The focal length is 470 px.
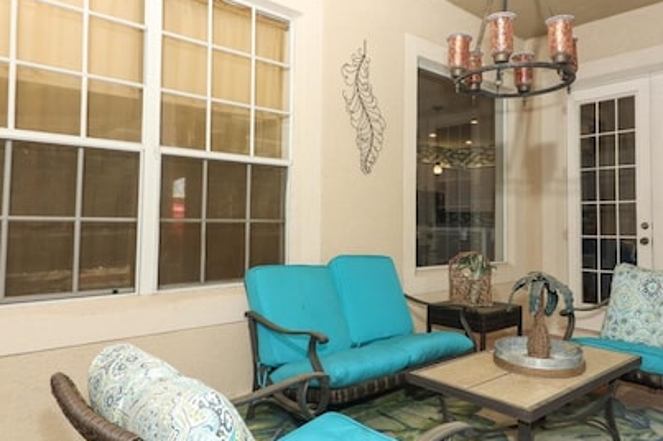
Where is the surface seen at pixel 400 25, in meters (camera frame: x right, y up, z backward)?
(0.61, 1.68, -4.01)

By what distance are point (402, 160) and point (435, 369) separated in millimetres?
2100

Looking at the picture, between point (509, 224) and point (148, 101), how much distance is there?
365 cm

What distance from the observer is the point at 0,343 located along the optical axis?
98.4 inches

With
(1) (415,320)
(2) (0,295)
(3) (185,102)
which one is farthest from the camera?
(1) (415,320)

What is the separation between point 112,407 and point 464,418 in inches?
88.2

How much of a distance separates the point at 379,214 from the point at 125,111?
1.92 metres

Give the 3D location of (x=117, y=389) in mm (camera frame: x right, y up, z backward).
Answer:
(-499, -403, -1238)

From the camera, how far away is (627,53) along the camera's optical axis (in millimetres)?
4241

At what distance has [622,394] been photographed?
3.16 meters

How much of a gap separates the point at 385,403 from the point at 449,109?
2826mm

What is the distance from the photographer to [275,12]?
3405 mm

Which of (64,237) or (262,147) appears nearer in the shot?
(64,237)

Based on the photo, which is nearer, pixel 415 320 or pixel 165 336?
pixel 165 336

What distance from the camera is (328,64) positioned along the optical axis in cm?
358

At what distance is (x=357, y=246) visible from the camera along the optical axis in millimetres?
3758

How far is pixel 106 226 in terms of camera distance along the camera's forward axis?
2872 millimetres

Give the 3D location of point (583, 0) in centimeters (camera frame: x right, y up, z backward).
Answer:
(236, 206, -411)

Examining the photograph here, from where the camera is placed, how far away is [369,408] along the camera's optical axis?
310 cm

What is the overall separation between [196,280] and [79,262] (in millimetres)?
643

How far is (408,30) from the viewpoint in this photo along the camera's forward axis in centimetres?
407

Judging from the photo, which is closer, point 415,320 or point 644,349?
point 644,349

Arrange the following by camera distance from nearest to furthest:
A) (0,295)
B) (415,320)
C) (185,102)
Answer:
(0,295), (185,102), (415,320)
